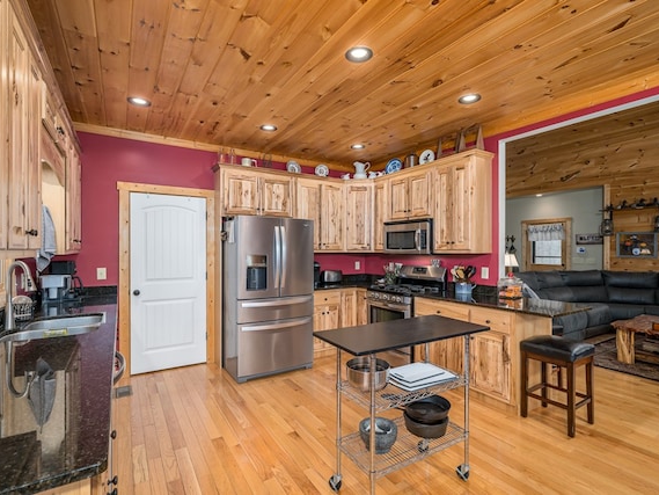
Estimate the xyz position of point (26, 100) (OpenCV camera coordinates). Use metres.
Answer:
(-1.29, -0.63, 1.52)

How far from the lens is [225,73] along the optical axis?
2.58 m

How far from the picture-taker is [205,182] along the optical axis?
4342mm

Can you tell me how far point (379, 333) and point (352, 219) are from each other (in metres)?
2.95

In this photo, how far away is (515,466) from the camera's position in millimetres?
2303

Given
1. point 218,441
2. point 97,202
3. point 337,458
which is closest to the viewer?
point 337,458

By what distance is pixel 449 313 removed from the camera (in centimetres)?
354

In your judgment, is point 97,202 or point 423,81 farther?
point 97,202

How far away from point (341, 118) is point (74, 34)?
214 centimetres

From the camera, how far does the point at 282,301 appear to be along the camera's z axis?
13.3 ft

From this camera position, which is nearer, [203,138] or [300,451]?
[300,451]

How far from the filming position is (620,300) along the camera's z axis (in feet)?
19.3

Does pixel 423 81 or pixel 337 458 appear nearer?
pixel 337 458

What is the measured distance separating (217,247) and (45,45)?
2497 mm

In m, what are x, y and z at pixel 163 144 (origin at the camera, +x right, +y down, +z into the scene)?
(-1.91, -1.19, 4.09)

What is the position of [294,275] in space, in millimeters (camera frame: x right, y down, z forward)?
(-405, 324, 4145)

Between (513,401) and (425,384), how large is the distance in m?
1.56

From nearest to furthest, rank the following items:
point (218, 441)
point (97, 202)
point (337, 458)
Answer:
point (337, 458) < point (218, 441) < point (97, 202)

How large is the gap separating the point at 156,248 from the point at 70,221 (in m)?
1.24

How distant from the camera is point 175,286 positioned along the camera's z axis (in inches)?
164

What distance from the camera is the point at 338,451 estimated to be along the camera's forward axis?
216 cm

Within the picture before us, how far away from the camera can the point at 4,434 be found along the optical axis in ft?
3.04

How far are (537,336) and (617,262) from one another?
17.1ft
